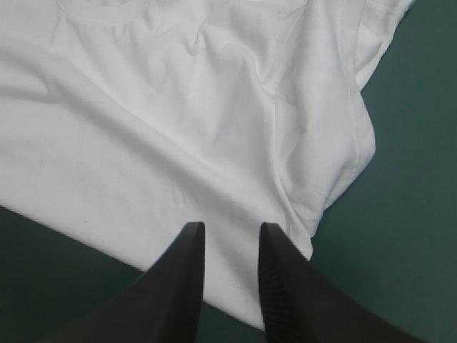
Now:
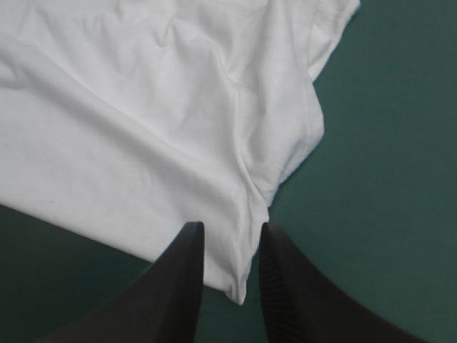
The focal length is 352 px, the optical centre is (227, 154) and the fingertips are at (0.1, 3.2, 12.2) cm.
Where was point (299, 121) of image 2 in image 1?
[346, 139]
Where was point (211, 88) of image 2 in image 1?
[245, 102]
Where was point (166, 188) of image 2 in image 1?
[200, 211]
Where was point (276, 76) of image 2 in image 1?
[317, 87]
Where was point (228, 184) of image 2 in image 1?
[266, 210]
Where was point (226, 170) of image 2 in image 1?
[263, 194]
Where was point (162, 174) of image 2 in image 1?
[195, 195]
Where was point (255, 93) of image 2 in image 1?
[294, 107]
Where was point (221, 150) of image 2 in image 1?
[257, 171]
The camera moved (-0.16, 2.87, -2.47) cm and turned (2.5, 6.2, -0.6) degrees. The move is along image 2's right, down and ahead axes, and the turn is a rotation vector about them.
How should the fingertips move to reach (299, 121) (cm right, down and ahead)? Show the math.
Same point in image 1: (346, 139)
Lens distortion: small
With the camera's turn undone = (346, 139) rotated by (-2.5, -6.2, 0.6) degrees = (305, 156)
Shift in y = 156 − 121 = 35 px
Pixels from centre = 156 − 154 = 2 px
Depth = (focal length × move down − pixels from centre × move ahead) ÷ shift = (352 × 2.87 − 2 × (-2.47)) ÷ 35 = (1010.24 − (-4.94)) ÷ 35 = 1015.18 ÷ 35 = 29.0 cm
Right of the camera = (x − centre x) × depth ÷ focal length = (299 − 227) × 29.0 ÷ 352 = 5.9 cm
Down from the camera = (y − centre y) × depth ÷ focal length = (121 − 154) × 29.0 ÷ 352 = -2.7 cm
From the fingertips = (right, down, depth) − fingertips = (5.9, -2.7, 29.0) − (0.1, 3.2, 12.2) = (5.8, -5.9, 16.8) cm
Between the fingers? no
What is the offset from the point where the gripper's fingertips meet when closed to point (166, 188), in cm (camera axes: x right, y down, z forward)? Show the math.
Same point in image 1: (200, 211)
Lens distortion: small
With the camera's turn undone = (200, 211) rotated by (-2.5, -6.2, 0.6) degrees = (160, 227)
Shift in y = 227 − 188 = 39 px
Pixels from centre = 227 − 154 = 73 px
Depth = (focal length × move down − pixels from centre × move ahead) ÷ shift = (352 × 2.87 − 73 × (-2.47)) ÷ 39 = (1010.24 − (-180.31)) ÷ 39 = 1190.55 ÷ 39 = 30.5 cm
Right of the camera = (x − centre x) × depth ÷ focal length = (166 − 227) × 30.5 ÷ 352 = -5.3 cm
Down from the camera = (y − centre y) × depth ÷ focal length = (188 − 154) × 30.5 ÷ 352 = 2.9 cm
From the fingertips = (right, down, depth) − fingertips = (-5.3, 2.9, 30.5) − (0.1, 3.2, 12.2) = (-5.4, -0.3, 18.3) cm
Between the fingers? no
